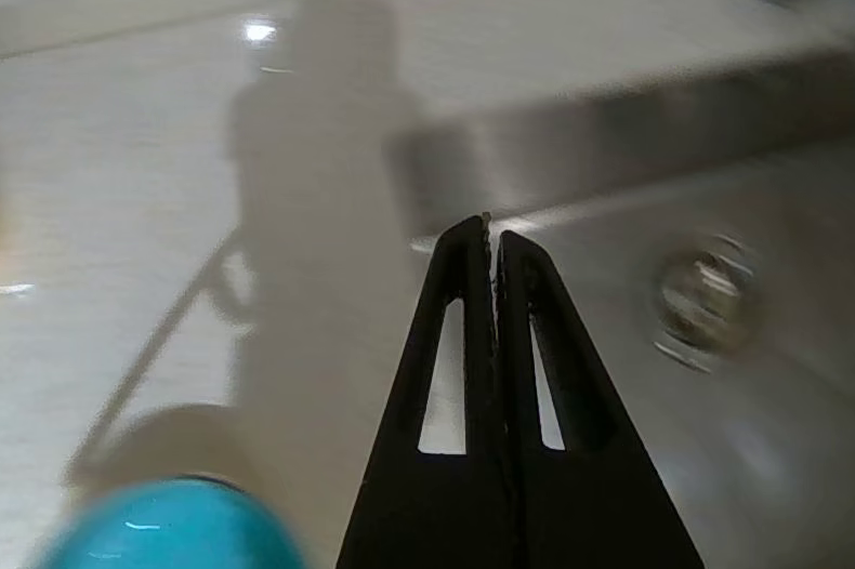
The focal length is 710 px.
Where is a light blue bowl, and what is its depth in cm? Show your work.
Location: (178, 554)
Opposite edges: (55, 545), (297, 554)
Size in pixels = √((297 - 55)² + (554 - 545)²) = 242 px
Actual size ≈ 10.5 cm
Distance = focal length × actual size / size in pixels = 710 × 10.5 / 242 = 30.8 cm
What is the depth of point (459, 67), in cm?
41.4
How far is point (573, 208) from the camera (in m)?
0.60
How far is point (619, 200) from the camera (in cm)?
61.6
